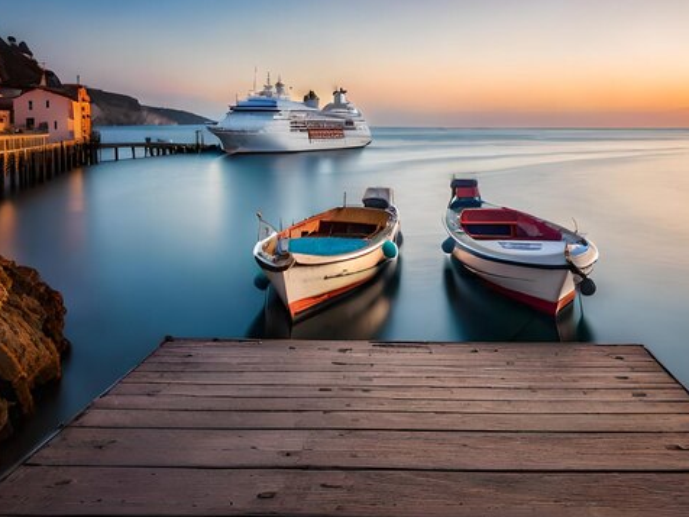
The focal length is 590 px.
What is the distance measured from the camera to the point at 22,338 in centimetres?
697

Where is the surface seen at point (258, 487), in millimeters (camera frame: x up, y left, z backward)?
(-1258, 472, -3316)

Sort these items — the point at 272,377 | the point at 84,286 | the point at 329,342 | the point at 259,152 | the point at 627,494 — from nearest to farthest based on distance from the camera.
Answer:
the point at 627,494 → the point at 272,377 → the point at 329,342 → the point at 84,286 → the point at 259,152

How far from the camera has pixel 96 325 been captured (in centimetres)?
1053

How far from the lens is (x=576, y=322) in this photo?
403 inches

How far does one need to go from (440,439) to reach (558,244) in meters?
7.51

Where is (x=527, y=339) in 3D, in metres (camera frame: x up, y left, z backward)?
(-1.29, -2.91, -9.32)

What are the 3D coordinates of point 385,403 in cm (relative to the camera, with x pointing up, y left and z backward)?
(-108, -31, -445)

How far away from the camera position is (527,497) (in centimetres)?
319

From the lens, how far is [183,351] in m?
5.80

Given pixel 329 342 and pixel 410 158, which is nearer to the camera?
pixel 329 342

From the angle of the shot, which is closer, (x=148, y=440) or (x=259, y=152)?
(x=148, y=440)

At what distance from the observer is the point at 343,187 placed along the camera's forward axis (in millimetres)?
36633

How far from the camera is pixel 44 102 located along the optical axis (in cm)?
4434

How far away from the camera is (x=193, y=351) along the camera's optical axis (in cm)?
580

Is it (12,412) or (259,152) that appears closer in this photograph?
(12,412)

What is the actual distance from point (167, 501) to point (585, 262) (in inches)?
313

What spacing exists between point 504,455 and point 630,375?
6.82 ft

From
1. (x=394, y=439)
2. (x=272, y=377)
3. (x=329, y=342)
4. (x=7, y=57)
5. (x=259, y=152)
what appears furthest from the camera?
(x=7, y=57)

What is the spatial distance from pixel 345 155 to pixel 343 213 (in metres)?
55.9

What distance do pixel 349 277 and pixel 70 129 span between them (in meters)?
43.7

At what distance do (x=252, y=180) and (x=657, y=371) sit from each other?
3716 cm

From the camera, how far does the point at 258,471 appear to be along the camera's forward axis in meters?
3.47
